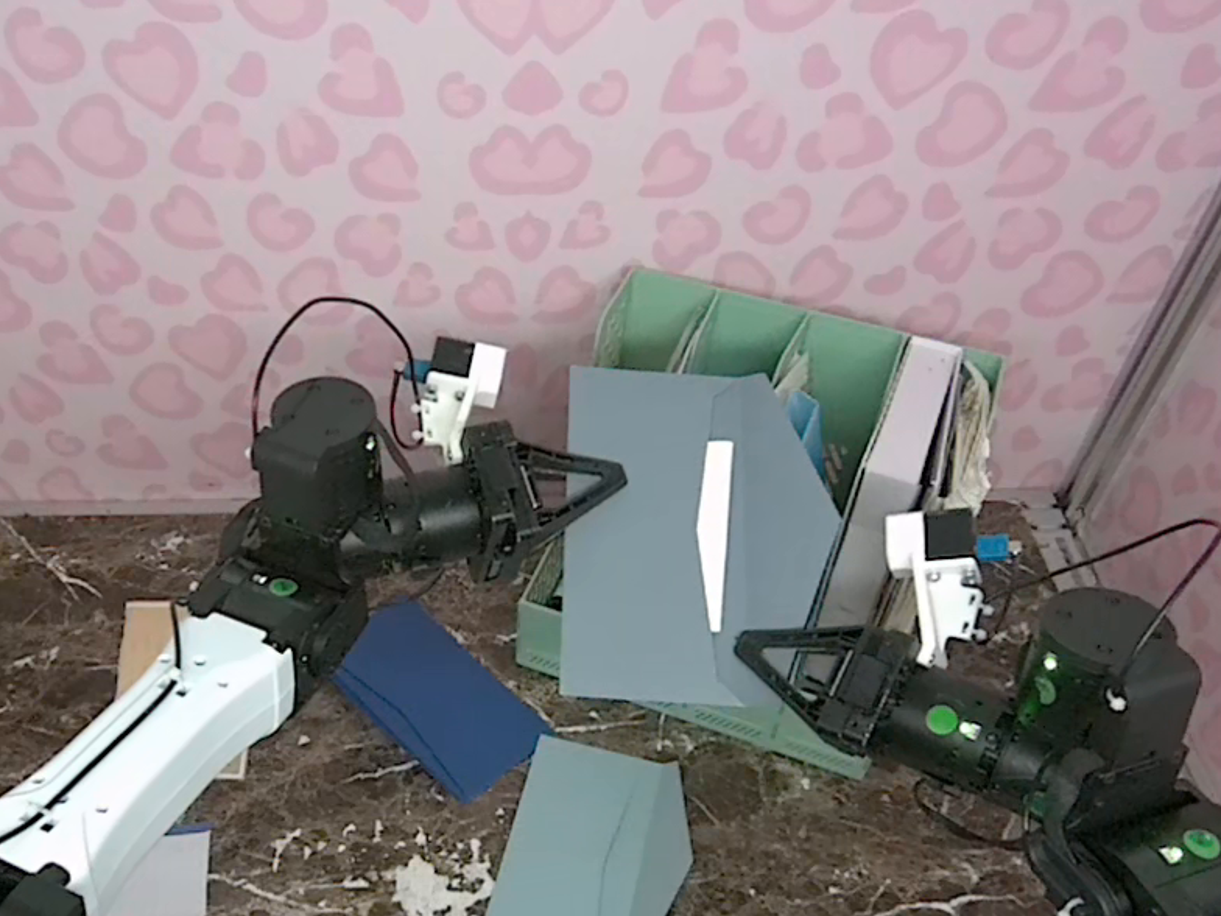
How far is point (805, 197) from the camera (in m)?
1.017
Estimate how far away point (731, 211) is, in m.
1.027
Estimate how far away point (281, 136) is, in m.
0.974
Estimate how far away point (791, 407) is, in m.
0.949
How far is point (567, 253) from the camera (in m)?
1.057
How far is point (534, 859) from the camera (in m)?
0.974
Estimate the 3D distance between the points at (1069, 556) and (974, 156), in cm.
45.1
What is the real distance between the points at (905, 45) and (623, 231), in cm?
26.3
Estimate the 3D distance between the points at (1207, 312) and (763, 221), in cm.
41.6
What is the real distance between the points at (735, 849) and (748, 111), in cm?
61.3
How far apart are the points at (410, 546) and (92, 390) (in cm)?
61.8
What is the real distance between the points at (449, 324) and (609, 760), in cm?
43.7
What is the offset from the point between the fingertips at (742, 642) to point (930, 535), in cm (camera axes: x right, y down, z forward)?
9.4, -6.1, -4.7
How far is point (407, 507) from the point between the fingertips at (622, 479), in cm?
14.2
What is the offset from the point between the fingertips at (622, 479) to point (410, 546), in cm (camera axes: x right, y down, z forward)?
-13.0, 4.4, -4.6
